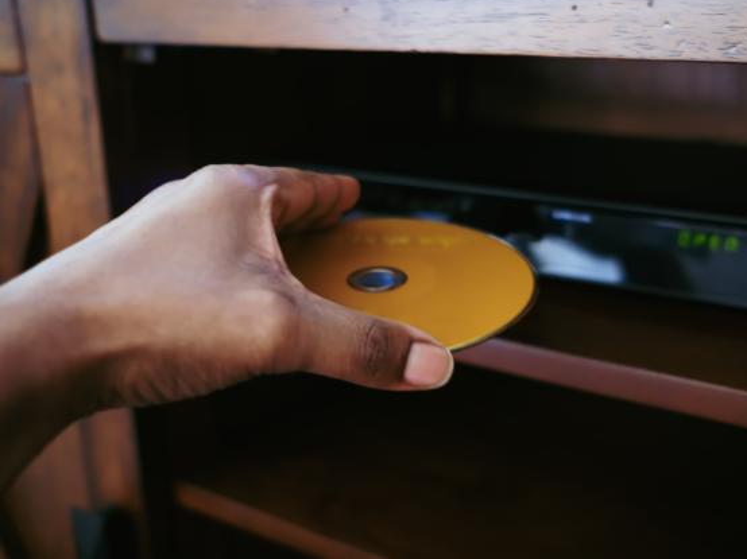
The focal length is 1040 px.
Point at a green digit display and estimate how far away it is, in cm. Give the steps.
Position in the image: (707, 241)
Edge pixels: (677, 237), (739, 245)
Size in the image = √((739 − 677)² + (245 − 237)²) = 63 px
Actual size ≈ 3.2 cm
Depth = focal length × actual size ÷ size in the image = 1040 × 3.2 ÷ 63 = 52.8 cm
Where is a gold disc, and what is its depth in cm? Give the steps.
Position in the image: (417, 275)
Edge pixels: (285, 251), (533, 297)
Size in the image = √((533 − 285)² + (297 − 251)²) = 252 px
Actual size ≈ 12.2 cm
Depth = focal length × actual size ÷ size in the image = 1040 × 12.2 ÷ 252 = 50.3 cm
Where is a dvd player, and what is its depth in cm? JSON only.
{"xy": [645, 244], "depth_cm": 55.4}
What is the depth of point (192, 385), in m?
0.458
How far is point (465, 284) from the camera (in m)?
0.498
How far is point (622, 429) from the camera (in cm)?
74.0
